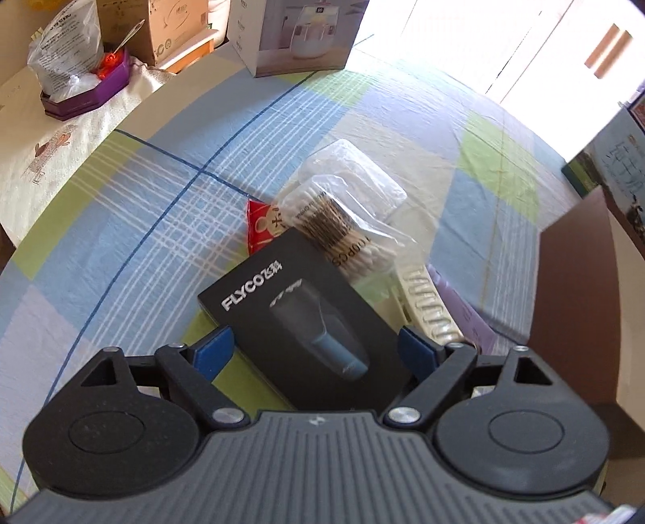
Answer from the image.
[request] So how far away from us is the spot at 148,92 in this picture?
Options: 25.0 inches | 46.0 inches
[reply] 25.0 inches
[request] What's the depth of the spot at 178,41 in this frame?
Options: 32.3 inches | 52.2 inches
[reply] 32.3 inches
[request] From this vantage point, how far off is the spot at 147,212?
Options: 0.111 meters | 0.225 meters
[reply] 0.225 meters
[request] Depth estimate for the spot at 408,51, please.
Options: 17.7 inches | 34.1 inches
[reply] 17.7 inches
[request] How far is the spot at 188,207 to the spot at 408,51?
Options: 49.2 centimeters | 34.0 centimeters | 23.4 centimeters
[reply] 49.2 centimeters
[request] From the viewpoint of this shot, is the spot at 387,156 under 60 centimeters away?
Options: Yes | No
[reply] Yes
